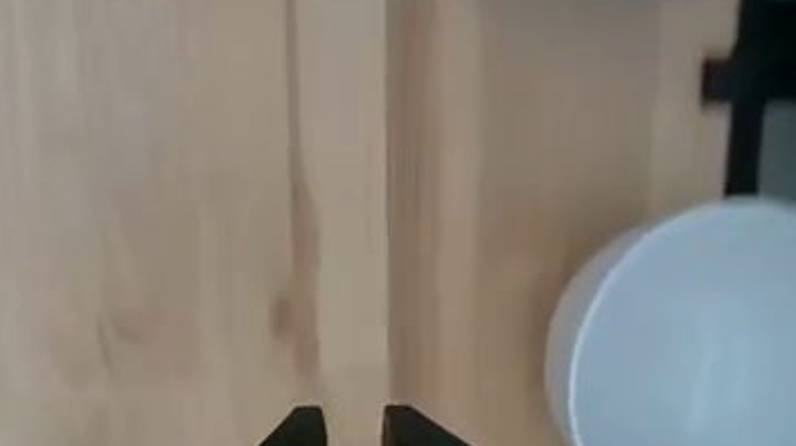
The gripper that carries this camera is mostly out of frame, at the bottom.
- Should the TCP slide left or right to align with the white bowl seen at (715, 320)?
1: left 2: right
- 2: right
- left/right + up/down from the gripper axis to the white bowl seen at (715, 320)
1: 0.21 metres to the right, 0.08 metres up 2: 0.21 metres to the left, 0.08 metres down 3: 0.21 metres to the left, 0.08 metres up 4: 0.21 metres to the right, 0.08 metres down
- 4: 0.21 metres to the right, 0.08 metres down
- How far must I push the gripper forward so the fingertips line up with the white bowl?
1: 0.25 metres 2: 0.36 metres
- 1: 0.25 metres
